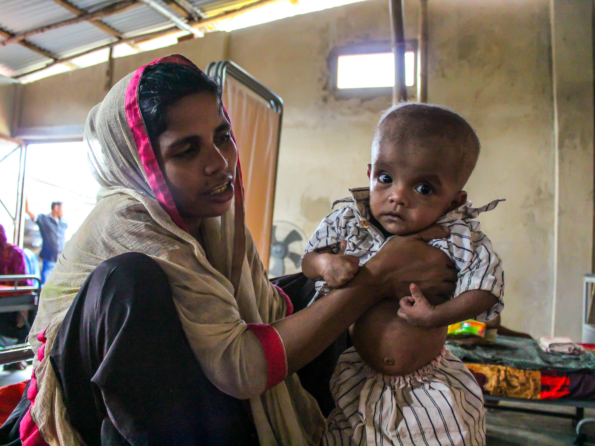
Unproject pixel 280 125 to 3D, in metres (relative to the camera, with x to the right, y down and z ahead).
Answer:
(-0.14, -0.79, 3.68)

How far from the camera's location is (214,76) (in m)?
1.47

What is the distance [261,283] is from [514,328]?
491 centimetres

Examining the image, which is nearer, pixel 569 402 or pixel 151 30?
pixel 569 402

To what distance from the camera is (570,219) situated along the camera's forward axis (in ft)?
17.1

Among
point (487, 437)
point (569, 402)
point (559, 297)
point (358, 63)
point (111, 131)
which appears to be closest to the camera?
point (111, 131)

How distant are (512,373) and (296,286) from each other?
68.0 inches

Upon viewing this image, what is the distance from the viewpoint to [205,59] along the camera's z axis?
6.85m

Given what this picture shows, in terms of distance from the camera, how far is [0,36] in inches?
281

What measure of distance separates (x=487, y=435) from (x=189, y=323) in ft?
10.1

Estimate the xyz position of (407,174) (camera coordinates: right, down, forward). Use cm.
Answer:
(26, -11, 107)

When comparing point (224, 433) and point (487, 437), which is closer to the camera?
point (224, 433)

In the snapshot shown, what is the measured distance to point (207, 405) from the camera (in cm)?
92

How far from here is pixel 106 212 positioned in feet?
3.29

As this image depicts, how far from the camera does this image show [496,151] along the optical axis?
5.57 m

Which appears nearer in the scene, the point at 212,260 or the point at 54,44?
the point at 212,260

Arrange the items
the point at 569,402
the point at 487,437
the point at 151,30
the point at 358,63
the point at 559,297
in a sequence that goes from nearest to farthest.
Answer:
the point at 569,402 → the point at 487,437 → the point at 559,297 → the point at 358,63 → the point at 151,30

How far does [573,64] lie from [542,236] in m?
2.04

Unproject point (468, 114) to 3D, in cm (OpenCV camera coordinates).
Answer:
(211, -134, 566)

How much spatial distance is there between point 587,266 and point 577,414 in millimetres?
2375

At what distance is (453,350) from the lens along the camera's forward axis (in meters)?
2.85

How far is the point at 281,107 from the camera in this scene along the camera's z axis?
370 centimetres

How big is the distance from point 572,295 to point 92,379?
5588 millimetres
